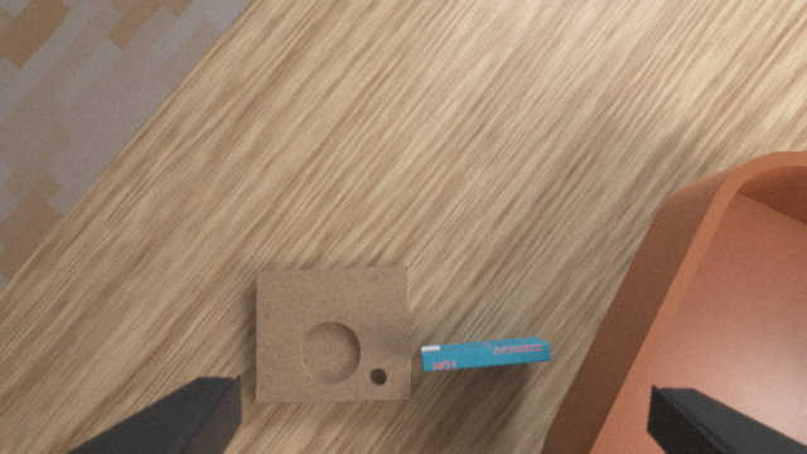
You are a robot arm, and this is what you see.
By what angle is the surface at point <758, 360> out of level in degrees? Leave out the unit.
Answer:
0
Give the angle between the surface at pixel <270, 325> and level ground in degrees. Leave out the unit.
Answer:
0
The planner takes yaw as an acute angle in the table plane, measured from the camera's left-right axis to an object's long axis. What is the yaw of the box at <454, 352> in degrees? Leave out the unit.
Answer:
5
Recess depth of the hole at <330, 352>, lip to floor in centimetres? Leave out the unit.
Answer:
0.5
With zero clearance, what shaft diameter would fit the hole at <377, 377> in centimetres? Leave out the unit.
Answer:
1.1
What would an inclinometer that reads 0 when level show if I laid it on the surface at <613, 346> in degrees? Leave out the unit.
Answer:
90
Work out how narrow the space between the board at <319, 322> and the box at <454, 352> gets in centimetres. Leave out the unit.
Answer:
0.7
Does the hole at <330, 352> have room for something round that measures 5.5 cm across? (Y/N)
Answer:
N.
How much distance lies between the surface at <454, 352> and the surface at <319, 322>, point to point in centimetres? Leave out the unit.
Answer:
8.4
